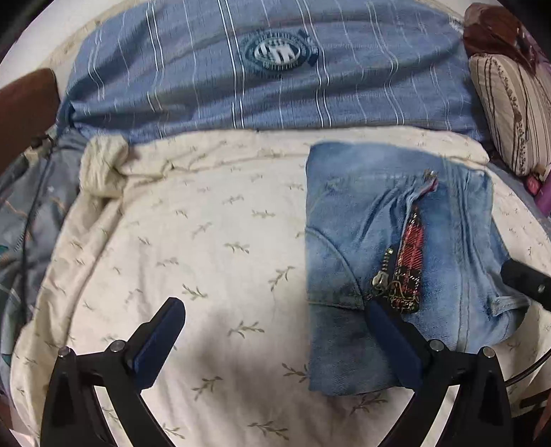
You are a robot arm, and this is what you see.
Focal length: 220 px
Q1. Find a cream sheet and give the pixel. It may not be in the frame, in which case answer "can't see it".
A1. (x=205, y=241)

